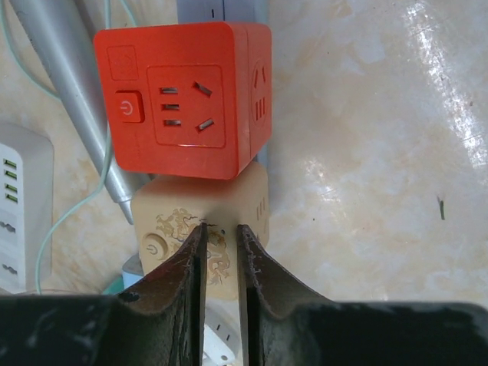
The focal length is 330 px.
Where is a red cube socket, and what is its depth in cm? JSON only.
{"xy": [183, 109], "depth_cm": 13.3}
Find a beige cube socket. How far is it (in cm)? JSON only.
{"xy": [163, 220], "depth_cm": 15.8}
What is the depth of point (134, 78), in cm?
13.4
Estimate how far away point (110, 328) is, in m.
0.033
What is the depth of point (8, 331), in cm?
3.1
